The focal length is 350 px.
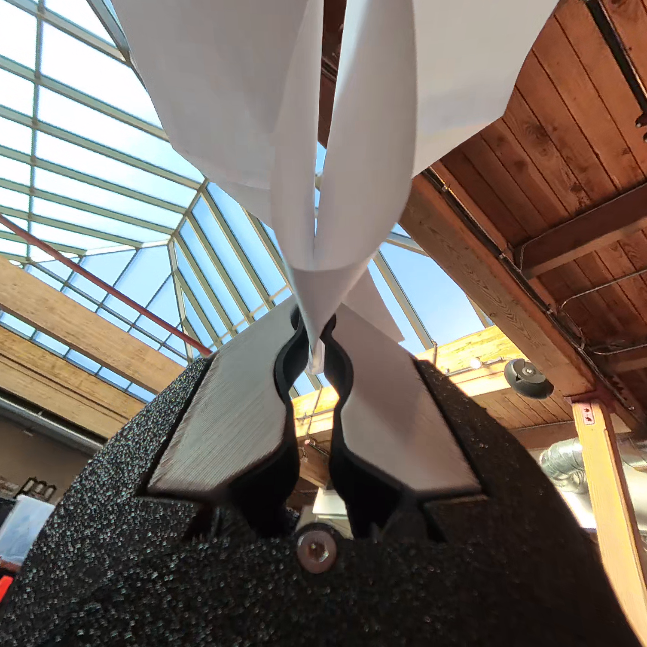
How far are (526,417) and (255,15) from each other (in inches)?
192.39

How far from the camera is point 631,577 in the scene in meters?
1.99

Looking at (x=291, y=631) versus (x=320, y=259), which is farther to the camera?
(x=320, y=259)

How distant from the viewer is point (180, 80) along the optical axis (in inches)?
3.23

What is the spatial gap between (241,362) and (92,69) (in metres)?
5.78

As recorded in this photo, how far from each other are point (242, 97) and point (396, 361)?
0.08m

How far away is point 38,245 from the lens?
4798 mm

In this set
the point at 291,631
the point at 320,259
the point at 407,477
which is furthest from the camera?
the point at 320,259

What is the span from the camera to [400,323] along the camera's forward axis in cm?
498.1

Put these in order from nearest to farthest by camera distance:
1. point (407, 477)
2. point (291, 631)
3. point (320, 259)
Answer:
point (291, 631)
point (407, 477)
point (320, 259)

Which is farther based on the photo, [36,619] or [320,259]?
[320,259]

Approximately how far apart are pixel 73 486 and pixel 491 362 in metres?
4.01

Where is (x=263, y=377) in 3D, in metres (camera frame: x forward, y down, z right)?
(0.089, 0.014, -0.016)

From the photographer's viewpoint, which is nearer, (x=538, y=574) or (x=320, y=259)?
(x=538, y=574)

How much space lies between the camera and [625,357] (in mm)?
2784

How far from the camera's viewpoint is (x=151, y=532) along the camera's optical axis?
0.184 ft

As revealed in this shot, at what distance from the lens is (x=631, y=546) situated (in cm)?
207.1

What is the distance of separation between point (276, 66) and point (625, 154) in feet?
9.00

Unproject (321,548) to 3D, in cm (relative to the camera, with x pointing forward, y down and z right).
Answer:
(5.2, 3.4, 0.0)

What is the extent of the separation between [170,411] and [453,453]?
6.3 cm

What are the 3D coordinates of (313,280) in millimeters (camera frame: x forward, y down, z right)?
(90, -11, -3)

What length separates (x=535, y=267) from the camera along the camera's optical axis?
93.51 inches

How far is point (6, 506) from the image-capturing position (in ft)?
7.36
